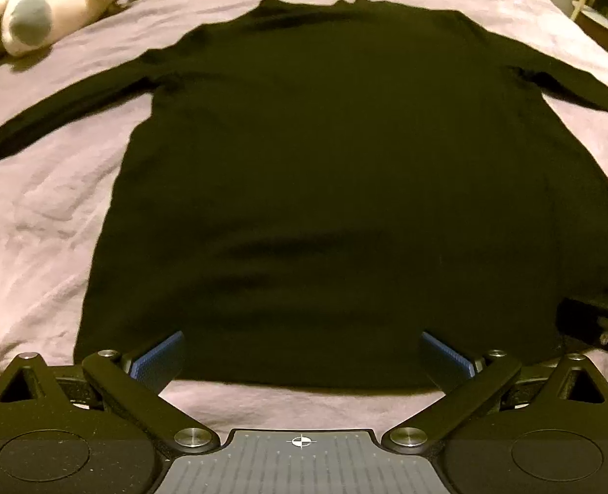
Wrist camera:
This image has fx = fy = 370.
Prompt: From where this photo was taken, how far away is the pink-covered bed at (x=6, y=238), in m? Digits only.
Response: 0.266

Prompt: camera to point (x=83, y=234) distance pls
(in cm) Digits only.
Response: 27.2

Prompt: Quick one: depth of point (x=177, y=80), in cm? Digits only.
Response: 35.3

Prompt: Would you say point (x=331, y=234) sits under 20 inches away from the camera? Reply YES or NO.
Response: YES

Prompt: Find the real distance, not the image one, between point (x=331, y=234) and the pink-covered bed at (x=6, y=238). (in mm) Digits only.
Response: 305

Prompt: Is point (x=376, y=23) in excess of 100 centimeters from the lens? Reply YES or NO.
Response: NO

